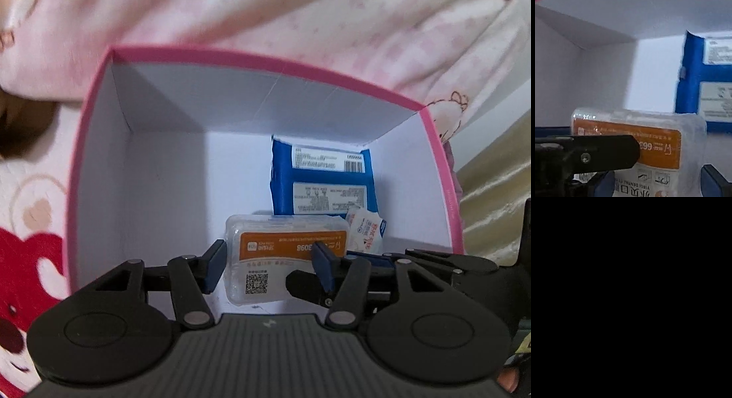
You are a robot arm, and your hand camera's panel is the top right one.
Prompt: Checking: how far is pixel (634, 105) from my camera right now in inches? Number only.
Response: 9.4

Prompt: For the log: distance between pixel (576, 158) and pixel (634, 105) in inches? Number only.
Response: 5.4

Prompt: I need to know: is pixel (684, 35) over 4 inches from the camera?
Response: yes

